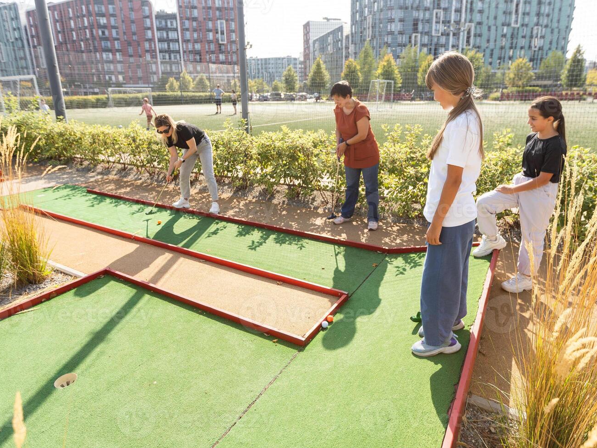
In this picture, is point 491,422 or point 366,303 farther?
point 366,303

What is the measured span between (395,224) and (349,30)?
245ft

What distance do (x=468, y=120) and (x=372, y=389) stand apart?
5.44 feet

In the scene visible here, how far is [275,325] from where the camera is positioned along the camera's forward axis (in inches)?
120

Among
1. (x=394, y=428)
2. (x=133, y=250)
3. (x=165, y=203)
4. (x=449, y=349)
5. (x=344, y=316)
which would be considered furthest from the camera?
(x=165, y=203)

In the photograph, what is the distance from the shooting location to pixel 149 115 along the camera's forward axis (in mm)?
12864

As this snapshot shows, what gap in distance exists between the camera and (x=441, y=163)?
216 cm

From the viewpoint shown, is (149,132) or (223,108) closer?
(149,132)

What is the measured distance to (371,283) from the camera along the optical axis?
3.69m

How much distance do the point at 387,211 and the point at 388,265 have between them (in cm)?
174

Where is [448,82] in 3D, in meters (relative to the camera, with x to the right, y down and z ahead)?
(0.81, -0.76, 2.06)

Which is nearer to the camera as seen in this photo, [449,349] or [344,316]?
[449,349]

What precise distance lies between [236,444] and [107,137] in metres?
7.99

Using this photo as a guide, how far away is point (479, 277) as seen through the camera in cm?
365

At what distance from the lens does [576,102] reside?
536 inches

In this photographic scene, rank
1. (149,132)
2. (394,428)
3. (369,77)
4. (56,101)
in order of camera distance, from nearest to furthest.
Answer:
(394,428), (149,132), (56,101), (369,77)

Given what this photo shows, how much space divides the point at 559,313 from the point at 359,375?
123 cm

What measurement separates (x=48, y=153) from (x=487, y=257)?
9.66 metres

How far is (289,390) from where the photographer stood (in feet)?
7.75

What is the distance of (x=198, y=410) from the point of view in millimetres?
2227

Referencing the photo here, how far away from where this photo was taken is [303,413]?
2.19 meters

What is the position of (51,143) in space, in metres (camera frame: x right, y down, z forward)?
(-6.05, -1.97, 9.15)

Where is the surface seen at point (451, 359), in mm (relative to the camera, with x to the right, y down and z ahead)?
(1030, 915, 2588)
